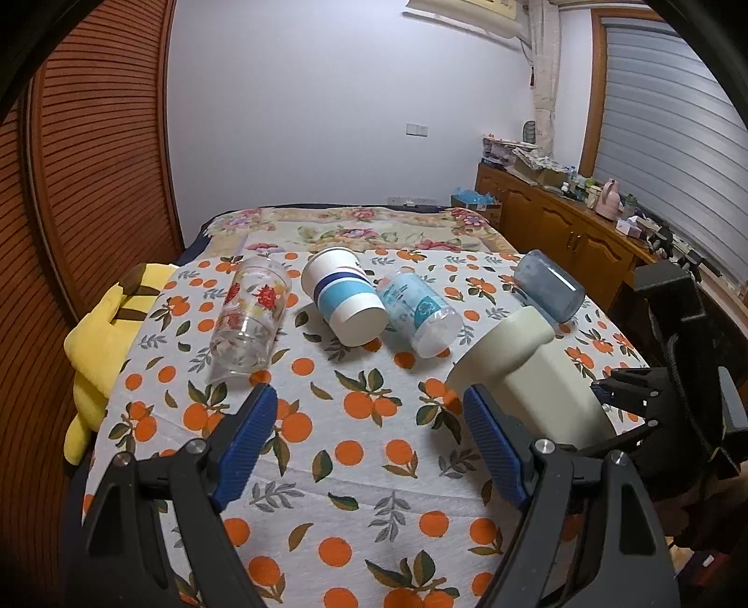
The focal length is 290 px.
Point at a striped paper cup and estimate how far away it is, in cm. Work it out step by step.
Pixel: (333, 277)
Opposite edges: (318, 252), (367, 342)
Span in the image = sqrt((367 - 318)^2 + (342 - 252)^2) = 102 px
Actual span ≈ 10.3 cm
Distance = focal length * actual span / span in the image = 290 * 10.3 / 102 = 29.3 cm
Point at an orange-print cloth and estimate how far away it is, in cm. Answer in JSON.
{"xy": [370, 501], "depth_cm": 16.3}
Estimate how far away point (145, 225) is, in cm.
75.4
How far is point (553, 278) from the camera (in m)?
0.330
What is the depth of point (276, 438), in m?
0.194
